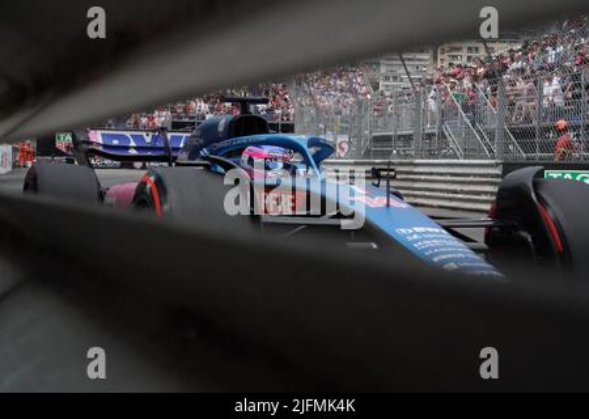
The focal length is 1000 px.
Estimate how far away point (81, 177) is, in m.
5.226
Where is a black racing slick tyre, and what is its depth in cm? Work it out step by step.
Pixel: (189, 198)
Edges: (139, 182), (253, 220)
Apparent span = sqrt((253 - 139)^2 + (220 - 182)^2) = 120 px
True span ≈ 59.6 cm
Depth = focal length * true span / apparent span = 1000 * 59.6 / 120 = 496.7 cm
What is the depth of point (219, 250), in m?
3.046
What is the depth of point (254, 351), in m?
3.129
